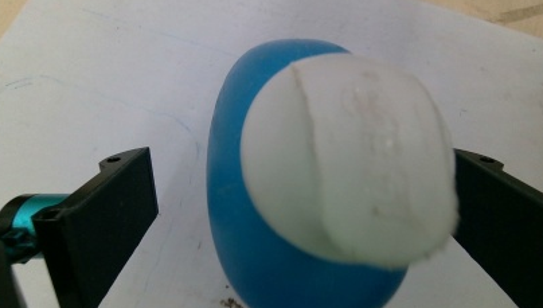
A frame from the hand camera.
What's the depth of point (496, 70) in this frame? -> 27.0 centimetres
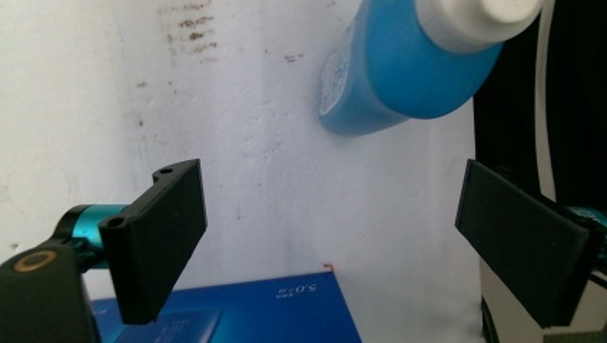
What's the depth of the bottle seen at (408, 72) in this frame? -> 10.9 centimetres
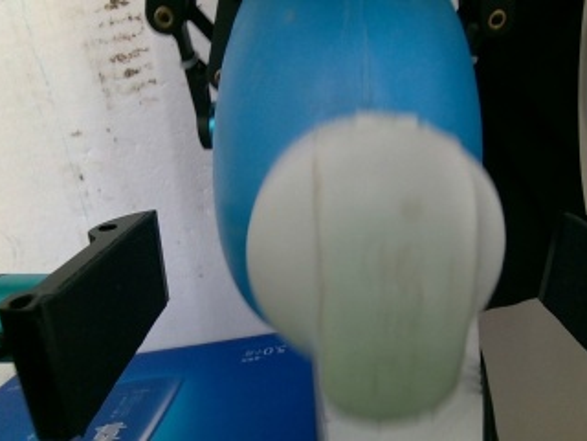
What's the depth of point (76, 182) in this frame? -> 30.8 centimetres
